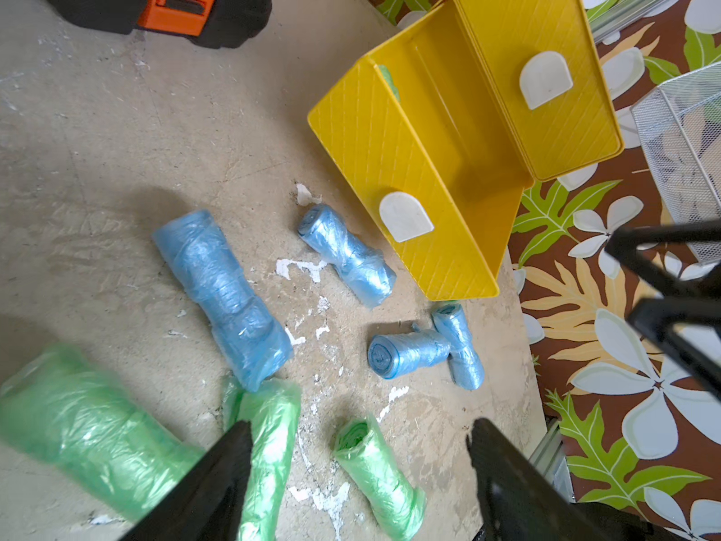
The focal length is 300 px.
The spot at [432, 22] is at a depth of 28.6cm.
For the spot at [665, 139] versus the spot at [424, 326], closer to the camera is the spot at [424, 326].
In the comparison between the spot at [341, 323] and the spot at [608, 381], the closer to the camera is the spot at [341, 323].
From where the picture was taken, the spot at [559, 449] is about 64.1cm away.
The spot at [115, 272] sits 17.7cm from the camera.
